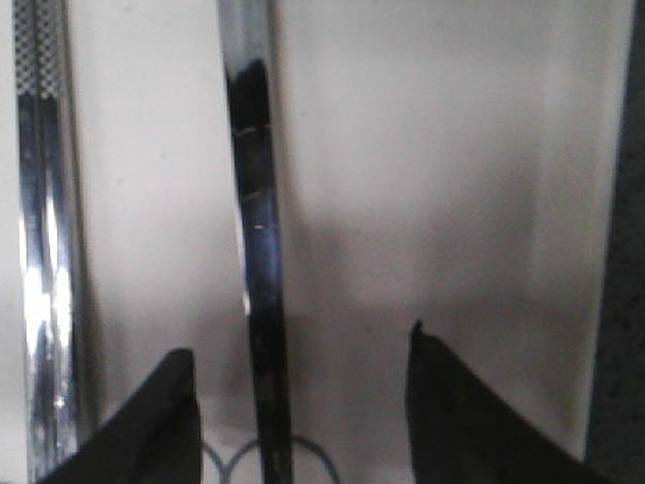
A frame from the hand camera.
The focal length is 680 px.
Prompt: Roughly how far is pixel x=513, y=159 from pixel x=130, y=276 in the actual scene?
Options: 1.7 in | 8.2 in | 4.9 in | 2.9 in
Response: 2.9 in

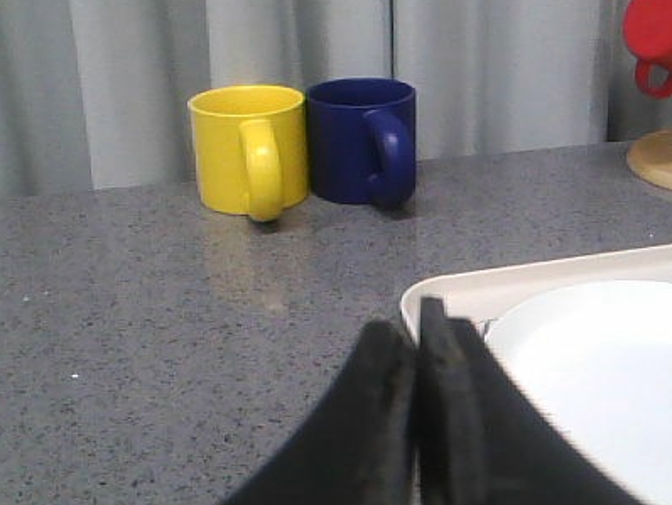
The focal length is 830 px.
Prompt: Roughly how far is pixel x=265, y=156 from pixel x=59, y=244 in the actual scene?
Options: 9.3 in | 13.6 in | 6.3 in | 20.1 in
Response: 6.3 in

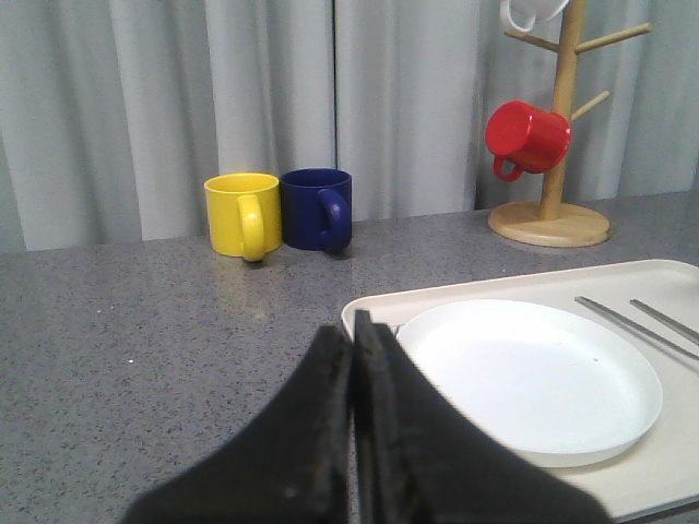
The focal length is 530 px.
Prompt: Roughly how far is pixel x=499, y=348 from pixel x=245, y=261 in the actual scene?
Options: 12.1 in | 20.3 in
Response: 12.1 in

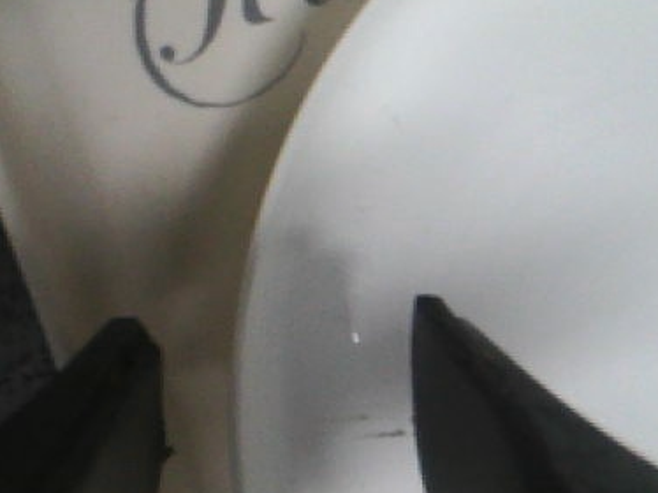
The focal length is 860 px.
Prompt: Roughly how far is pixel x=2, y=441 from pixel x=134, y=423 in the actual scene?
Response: 0.9 in

